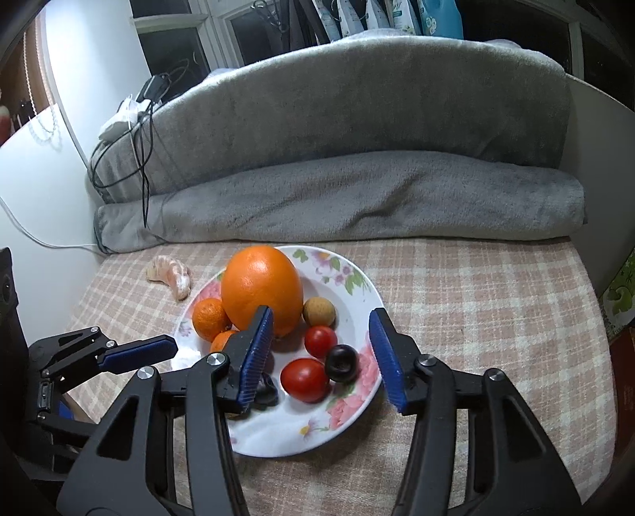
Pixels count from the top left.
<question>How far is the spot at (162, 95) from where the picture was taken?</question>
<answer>The depth is 282 mm.</answer>
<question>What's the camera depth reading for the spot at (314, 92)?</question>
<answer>The depth is 209 mm.</answer>
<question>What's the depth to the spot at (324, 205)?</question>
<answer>260 mm.</answer>
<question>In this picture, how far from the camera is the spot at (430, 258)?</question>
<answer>223 mm or so.</answer>
